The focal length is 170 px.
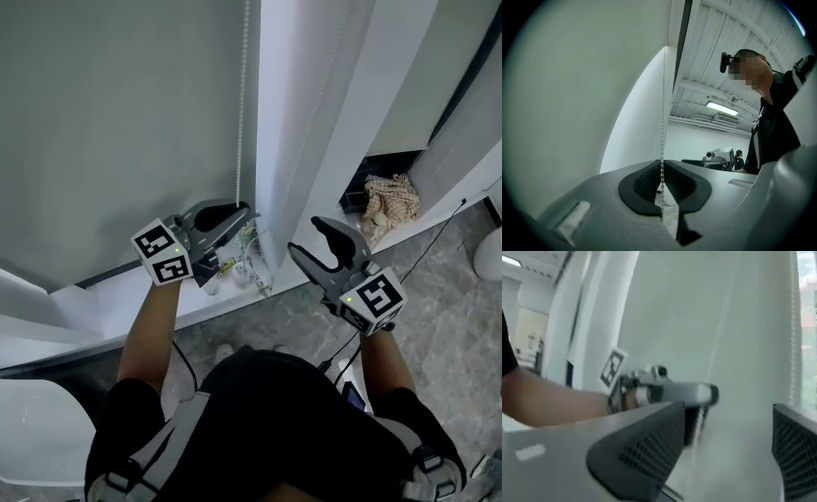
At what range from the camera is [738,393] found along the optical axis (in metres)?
0.33

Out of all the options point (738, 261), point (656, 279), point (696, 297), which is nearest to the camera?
point (738, 261)

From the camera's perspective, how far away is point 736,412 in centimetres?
33.2

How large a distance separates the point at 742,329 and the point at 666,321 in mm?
270

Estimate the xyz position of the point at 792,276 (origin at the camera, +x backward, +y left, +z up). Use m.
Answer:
(-0.208, -0.236, 0.178)

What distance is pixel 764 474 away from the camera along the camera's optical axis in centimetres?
29.1

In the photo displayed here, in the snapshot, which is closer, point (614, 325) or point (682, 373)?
point (682, 373)

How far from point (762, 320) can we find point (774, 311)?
0.102 ft

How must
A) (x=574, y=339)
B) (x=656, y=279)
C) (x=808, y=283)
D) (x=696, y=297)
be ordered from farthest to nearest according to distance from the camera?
(x=574, y=339), (x=656, y=279), (x=696, y=297), (x=808, y=283)

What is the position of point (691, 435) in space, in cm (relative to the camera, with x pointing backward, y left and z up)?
(-25.2, -4.1, -8.5)

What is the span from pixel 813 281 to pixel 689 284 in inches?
13.44

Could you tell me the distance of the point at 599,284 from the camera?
0.72 metres

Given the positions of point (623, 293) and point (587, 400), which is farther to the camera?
point (623, 293)

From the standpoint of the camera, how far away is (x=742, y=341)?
31.0 centimetres

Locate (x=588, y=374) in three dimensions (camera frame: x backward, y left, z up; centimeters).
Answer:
(-77.2, 29.9, 0.0)

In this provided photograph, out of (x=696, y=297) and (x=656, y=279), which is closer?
(x=696, y=297)

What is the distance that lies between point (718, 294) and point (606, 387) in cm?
30.8

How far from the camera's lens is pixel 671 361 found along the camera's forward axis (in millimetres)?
493

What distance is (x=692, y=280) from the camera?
43.0 cm

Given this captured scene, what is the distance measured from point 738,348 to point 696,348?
0.12 m

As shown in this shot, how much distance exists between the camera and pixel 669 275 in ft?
1.70

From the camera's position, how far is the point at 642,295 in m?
0.65

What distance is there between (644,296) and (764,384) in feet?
1.80
